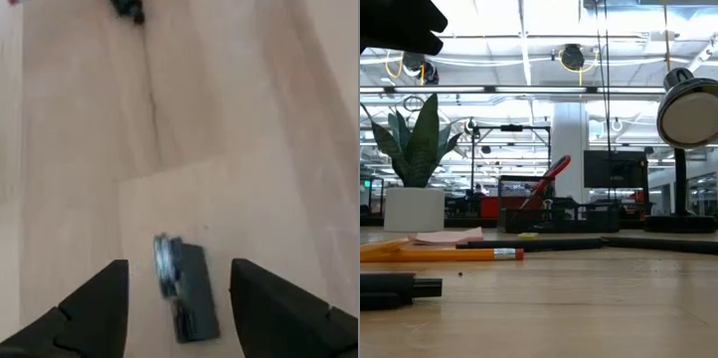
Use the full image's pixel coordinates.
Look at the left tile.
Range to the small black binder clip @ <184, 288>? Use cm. roughly 12.6 cm
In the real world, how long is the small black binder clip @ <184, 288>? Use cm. roughly 3.5 cm
